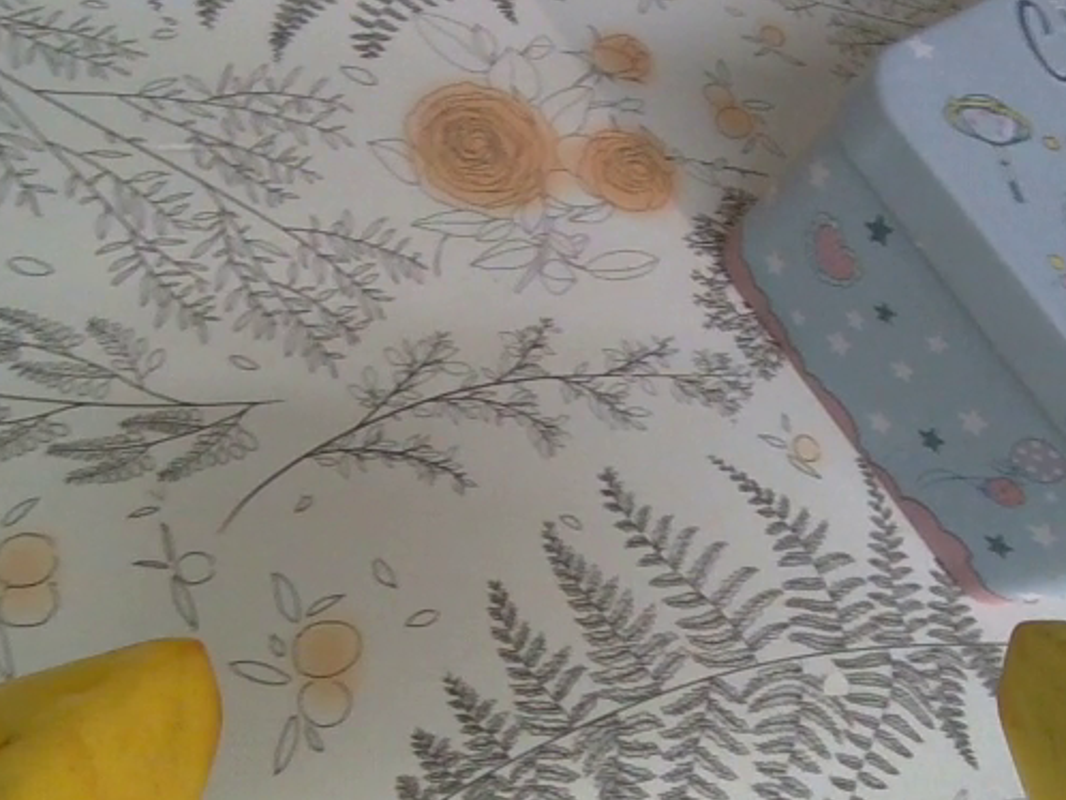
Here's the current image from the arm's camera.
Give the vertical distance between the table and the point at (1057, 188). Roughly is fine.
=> about 75 mm
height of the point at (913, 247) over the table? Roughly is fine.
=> about 58 mm
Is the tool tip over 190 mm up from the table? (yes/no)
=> no
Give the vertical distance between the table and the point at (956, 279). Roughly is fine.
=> about 62 mm
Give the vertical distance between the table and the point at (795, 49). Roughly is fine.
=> about 0 mm
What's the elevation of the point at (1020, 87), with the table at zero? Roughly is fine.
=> about 75 mm
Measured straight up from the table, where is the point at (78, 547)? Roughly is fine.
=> about 0 mm
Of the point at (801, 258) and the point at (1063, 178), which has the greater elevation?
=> the point at (1063, 178)
